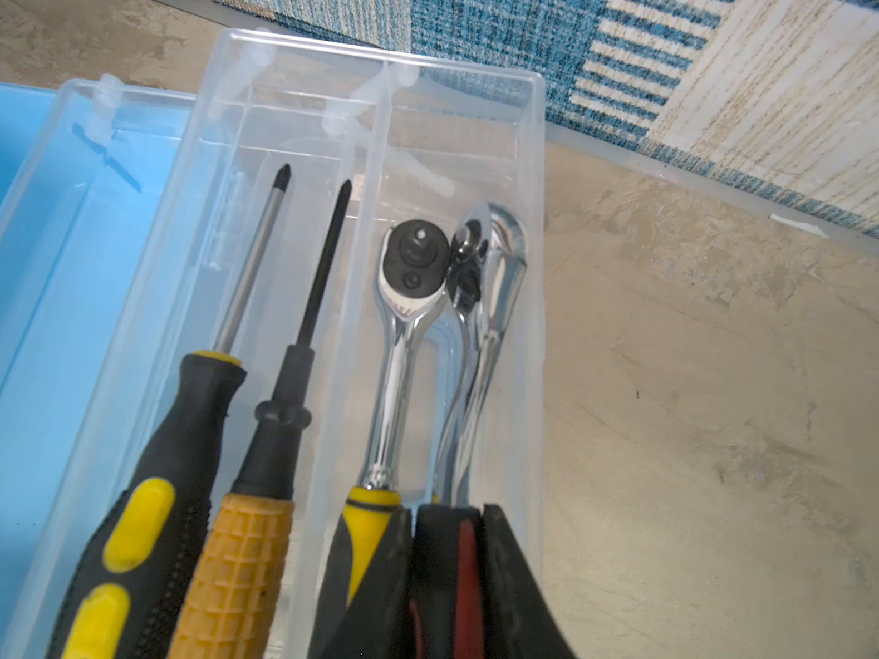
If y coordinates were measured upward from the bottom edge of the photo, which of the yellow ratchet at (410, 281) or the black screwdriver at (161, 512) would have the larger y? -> The yellow ratchet
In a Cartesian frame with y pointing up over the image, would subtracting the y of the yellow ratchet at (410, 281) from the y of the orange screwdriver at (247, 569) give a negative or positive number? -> Negative
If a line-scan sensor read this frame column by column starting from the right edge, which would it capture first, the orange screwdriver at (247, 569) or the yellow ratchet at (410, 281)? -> The yellow ratchet
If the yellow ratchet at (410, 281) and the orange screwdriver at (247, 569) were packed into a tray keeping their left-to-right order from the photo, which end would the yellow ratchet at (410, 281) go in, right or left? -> Right
